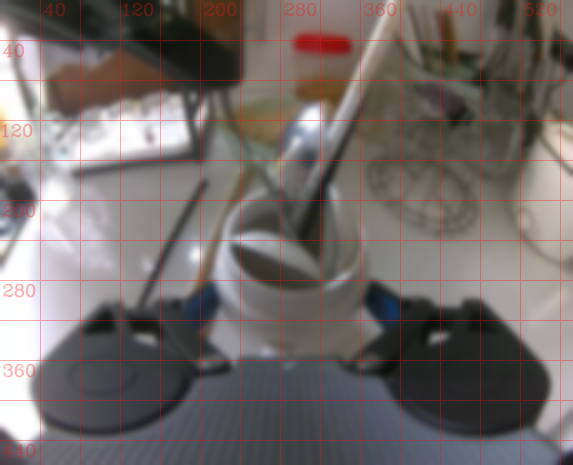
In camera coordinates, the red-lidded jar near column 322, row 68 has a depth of 34.5 cm.
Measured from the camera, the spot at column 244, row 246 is 10.3 cm away.
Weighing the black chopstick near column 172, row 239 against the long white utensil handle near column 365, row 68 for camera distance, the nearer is the long white utensil handle.
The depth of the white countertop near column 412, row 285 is 24.1 cm.
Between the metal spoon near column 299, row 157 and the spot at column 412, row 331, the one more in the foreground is the spot at column 412, row 331.
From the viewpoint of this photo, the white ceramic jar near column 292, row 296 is 9.3 cm away.
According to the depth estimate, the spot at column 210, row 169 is 35.8 cm from the camera.
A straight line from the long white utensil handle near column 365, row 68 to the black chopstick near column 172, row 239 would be 25.2 cm long.
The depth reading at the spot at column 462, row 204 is 31.5 cm.
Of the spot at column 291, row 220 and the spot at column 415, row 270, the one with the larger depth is the spot at column 415, row 270.
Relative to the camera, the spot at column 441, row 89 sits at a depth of 26.2 cm.
